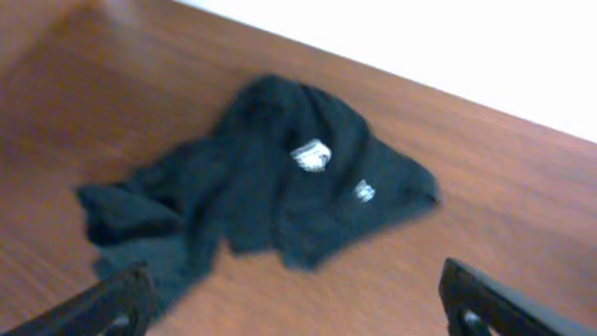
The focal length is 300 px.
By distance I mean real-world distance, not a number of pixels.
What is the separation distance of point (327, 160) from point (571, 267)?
27.6 centimetres

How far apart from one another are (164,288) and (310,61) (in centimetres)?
31.8

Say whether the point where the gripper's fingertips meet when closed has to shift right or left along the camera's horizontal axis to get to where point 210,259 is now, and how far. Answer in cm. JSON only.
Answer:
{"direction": "left", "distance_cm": 8.5}

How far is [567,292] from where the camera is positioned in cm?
30.1

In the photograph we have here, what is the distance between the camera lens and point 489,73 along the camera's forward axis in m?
0.370

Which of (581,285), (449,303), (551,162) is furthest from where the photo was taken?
(551,162)

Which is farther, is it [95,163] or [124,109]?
[124,109]

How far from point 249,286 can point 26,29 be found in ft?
1.432

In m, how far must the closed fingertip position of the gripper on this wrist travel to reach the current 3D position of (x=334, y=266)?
0.215

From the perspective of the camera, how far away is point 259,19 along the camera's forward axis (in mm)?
424

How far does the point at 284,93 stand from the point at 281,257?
0.178m

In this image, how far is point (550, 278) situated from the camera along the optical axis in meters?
0.306

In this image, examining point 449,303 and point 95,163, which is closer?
point 449,303

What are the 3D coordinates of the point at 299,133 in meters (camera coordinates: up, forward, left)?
(0.039, 0.330, -0.001)

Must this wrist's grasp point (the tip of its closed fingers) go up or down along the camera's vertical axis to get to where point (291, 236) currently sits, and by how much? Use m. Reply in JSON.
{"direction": "down", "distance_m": 0.034}

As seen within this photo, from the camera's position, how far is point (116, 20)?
1.372ft

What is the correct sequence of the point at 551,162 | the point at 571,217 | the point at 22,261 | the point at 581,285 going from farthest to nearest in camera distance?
1. the point at 551,162
2. the point at 571,217
3. the point at 581,285
4. the point at 22,261

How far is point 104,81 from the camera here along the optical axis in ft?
1.223

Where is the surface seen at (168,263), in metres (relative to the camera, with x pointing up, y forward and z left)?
(-0.088, 0.280, 0.122)

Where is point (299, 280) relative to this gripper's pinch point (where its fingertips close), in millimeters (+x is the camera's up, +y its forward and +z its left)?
(-73, 195, -2)

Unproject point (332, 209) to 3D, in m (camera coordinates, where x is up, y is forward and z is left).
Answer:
(-0.042, 0.311, -0.034)

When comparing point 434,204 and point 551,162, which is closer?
point 434,204

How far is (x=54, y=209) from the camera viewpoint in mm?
303

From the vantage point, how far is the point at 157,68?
387mm

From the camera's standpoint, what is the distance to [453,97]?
0.396 metres

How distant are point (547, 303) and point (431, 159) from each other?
0.180m

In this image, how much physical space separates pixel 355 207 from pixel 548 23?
0.876ft
